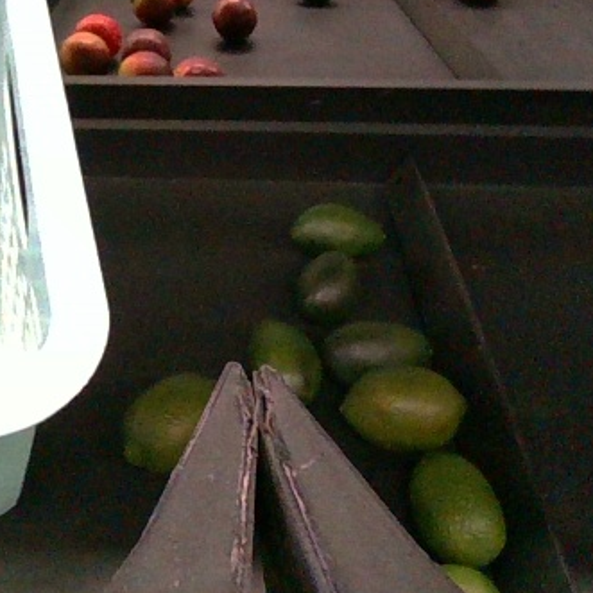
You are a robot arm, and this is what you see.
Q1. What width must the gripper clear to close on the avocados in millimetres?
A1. 83 mm

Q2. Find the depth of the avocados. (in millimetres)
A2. 530 mm

